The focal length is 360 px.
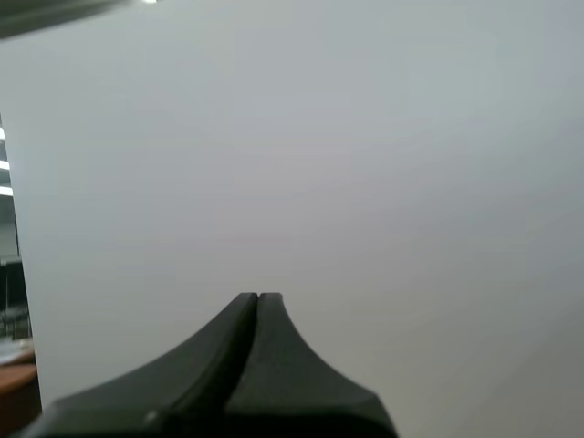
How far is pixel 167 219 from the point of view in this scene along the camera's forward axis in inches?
19.05

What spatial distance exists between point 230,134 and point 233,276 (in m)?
0.189

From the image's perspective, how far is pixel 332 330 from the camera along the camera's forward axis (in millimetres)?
449

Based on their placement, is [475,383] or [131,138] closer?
[475,383]

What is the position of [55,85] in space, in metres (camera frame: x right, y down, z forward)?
(-0.355, -0.194, 0.512)

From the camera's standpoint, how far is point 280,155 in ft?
1.520

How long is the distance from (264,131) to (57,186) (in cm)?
31.5

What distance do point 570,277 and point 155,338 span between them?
1.736 feet

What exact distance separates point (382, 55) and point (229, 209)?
0.279 meters

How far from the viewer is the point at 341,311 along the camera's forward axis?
44.7cm

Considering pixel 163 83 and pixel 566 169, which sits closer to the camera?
pixel 566 169

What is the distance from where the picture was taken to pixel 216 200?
0.474m

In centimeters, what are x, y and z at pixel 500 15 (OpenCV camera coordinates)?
(24.7, -24.9, 43.0)

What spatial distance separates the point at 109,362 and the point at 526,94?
0.648m

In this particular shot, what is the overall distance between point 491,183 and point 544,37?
7.36 inches

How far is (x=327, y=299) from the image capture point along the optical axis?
450 millimetres

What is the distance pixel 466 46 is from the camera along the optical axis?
17.12 inches

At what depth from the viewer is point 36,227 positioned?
513 mm

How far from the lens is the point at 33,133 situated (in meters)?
0.515

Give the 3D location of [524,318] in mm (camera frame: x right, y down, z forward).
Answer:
(269, 120, 419)

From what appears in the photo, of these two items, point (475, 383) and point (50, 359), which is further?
point (50, 359)
